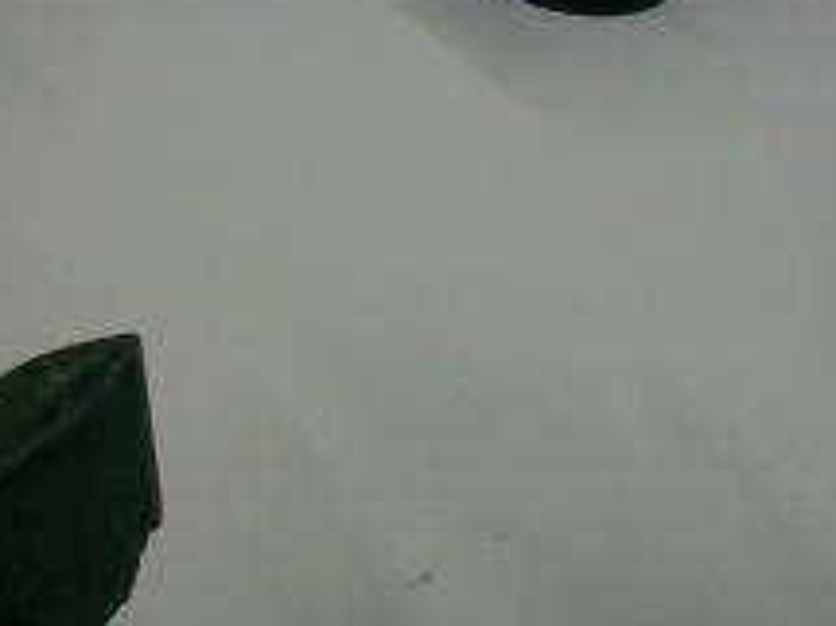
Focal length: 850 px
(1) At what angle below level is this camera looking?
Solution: Approximately 49 degrees
